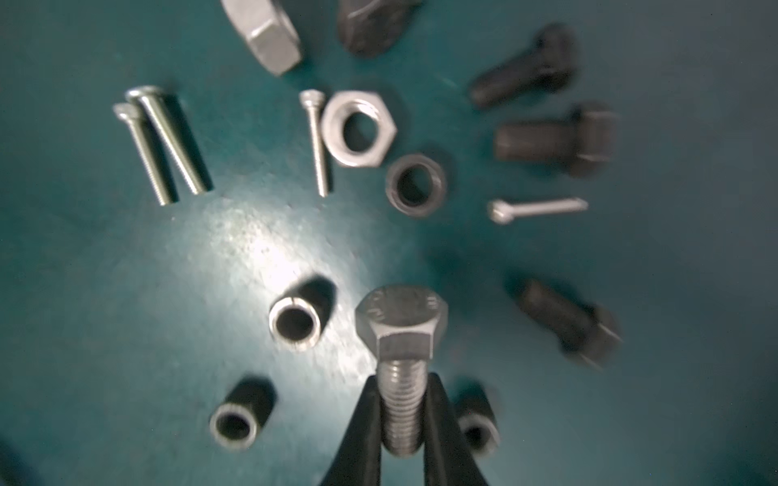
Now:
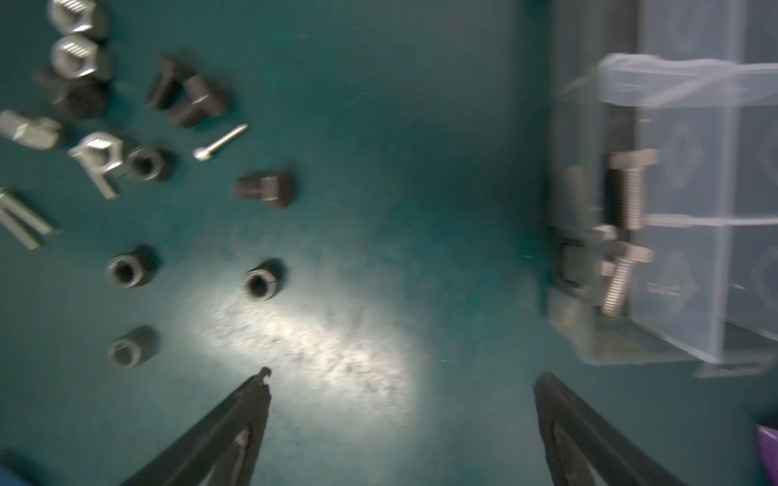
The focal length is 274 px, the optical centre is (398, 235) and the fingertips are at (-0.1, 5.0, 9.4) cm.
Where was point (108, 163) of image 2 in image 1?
[362, 154]
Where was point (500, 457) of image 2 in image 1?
out of view
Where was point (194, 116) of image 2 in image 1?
[535, 157]
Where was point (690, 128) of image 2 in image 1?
out of view
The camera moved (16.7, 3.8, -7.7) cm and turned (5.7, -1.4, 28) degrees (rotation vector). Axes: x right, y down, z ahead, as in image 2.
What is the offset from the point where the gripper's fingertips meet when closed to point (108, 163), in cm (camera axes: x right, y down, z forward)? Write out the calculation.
Same point in image 1: (362, 154)
Lens distortion: small
With the camera's turn undone = (362, 154) rotated by (-5.7, 1.4, -28) degrees = (343, 206)
Disparity in x = 343 - 108 = 235 px
Pixels from centre = 343 - 398 = -55 px
Depth = (focal length × move right - pixels from centre × move ahead) / disparity = (274 × 16.7 - (-55) × (-7.7)) / 235 = (4575.8 - 423.5) / 235 = 4152.3 / 235 = 17.7 cm
Right of the camera ≈ -18.9 cm
Down from the camera ≈ -4.4 cm
From the fingertips = (right, down, depth) - fingertips = (-18.9, -4.4, 17.7) - (-0.1, 5.0, 9.4) = (-18.8, -9.4, 8.3) cm
Would closing now pinch that exact spot? no
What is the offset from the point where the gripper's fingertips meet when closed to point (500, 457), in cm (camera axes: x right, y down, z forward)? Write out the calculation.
Same point in image 1: out of view, so can't triangulate
Depth by eye ≈ 21.0 cm
Right of the camera ≈ 7.8 cm
Down from the camera ≈ 16.0 cm
From the fingertips = (right, down, depth) - fingertips = (7.8, 16.0, 21.0) - (-0.1, 5.0, 9.4) = (7.9, 11.0, 11.6) cm
Would closing now pinch that exact spot? no
